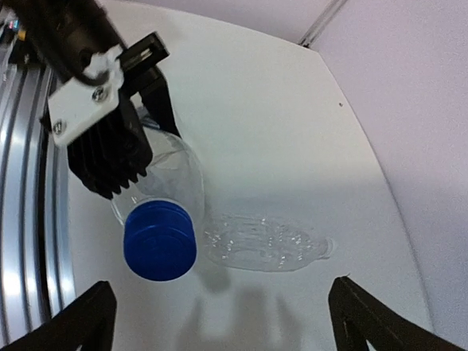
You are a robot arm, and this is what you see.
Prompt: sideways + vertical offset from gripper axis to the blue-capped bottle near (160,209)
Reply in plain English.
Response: 0.9in left and 1.0in up, roughly.

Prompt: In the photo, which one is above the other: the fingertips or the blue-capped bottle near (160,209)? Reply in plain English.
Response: The blue-capped bottle near (160,209) appears above the fingertips in the photo.

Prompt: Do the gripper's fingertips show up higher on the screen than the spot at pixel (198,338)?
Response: Yes.

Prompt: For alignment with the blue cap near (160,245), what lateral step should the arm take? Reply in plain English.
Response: Maybe 0.9in left.

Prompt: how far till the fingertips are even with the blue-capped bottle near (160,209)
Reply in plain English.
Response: The blue-capped bottle near (160,209) is 0.9in ahead.

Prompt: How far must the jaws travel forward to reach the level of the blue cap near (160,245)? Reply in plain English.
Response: It's 0.5in.

